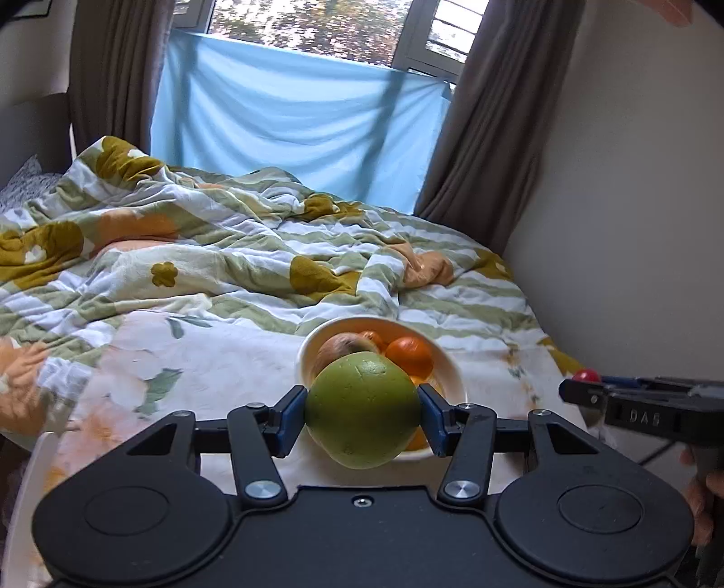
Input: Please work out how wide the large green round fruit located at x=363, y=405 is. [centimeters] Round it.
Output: 5 cm
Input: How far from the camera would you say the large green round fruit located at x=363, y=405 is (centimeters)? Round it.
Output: 12 cm
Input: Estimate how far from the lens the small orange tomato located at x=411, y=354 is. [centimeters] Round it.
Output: 37 cm
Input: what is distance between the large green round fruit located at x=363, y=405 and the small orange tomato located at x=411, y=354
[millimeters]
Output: 255 mm
